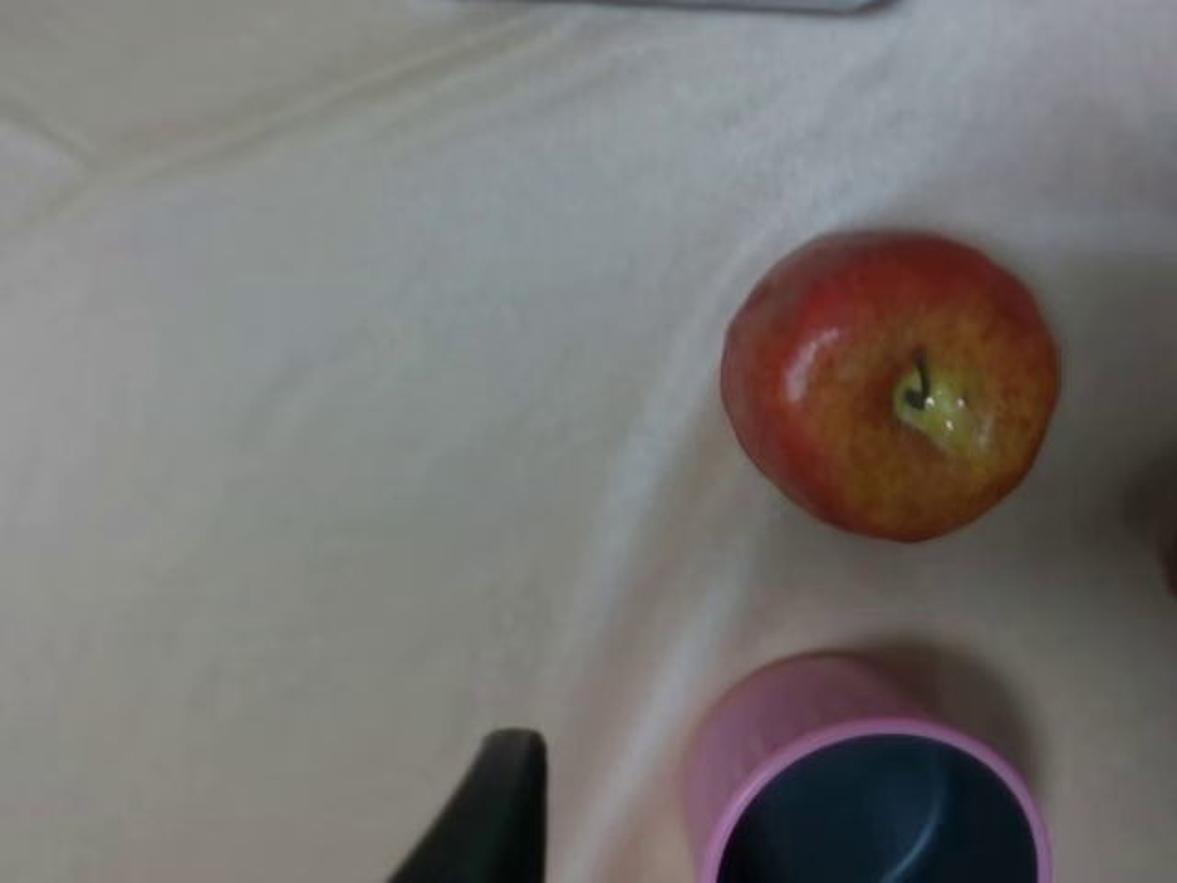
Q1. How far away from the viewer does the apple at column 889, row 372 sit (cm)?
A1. It's about 24.6 centimetres away.

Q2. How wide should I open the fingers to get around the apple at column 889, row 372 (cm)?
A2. 7.6 centimetres or so.

